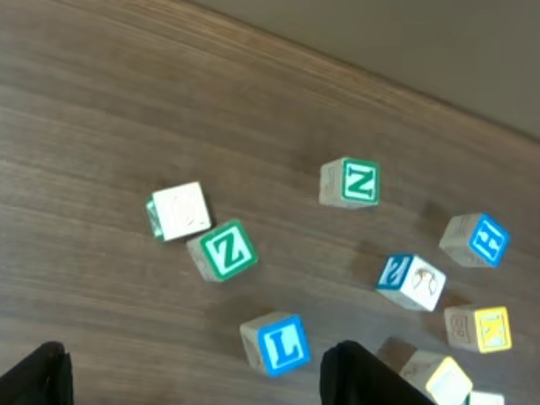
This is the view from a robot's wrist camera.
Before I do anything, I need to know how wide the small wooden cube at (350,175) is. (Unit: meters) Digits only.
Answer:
0.040
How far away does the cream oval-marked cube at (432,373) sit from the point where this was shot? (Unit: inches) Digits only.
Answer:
13.5
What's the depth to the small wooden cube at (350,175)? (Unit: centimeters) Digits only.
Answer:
34.7
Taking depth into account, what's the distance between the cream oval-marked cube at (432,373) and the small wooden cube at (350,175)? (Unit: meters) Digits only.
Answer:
0.147
